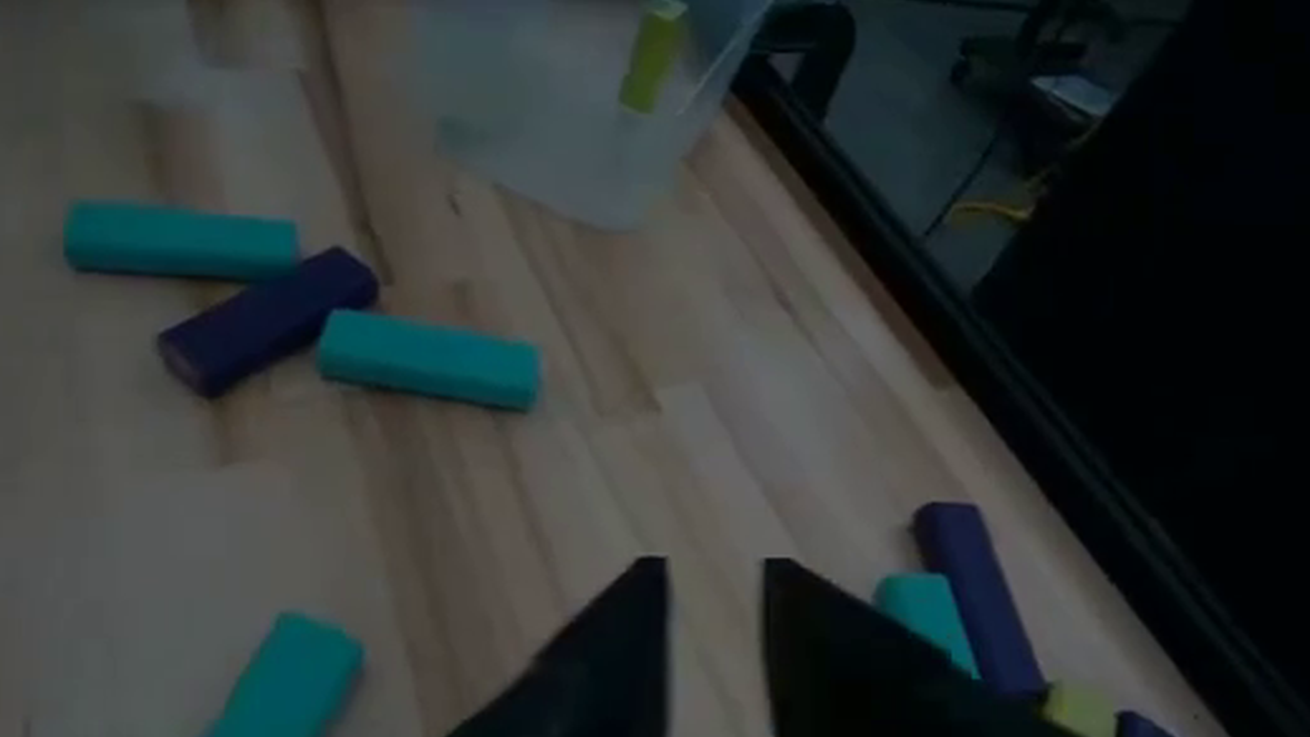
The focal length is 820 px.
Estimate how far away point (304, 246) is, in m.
0.324
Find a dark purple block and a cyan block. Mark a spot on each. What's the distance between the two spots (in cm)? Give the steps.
Dark purple block: pixel (256, 329), depth ≈ 27.7 cm
Cyan block: pixel (379, 349), depth ≈ 28.4 cm
Offset across the image ≈ 4.0 cm
Depth offset = 28.4 - 27.7 = 0.7 cm
Total distance = √(offset across the image² + depth offset²) = √(4.0² + 0.7²) = 4.1 cm
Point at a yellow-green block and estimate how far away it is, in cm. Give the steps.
Location: (1079, 700)
Opposite edges: (1047, 695), (1115, 729)
Span in pixels = √((1115 - 1047)² + (729 - 695)²) = 76 px
True span ≈ 2.4 cm
Distance = focal length × true span / span in pixels = 820 × 2.4 / 76 = 25.9 cm
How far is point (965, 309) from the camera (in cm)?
39.1
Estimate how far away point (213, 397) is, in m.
0.270
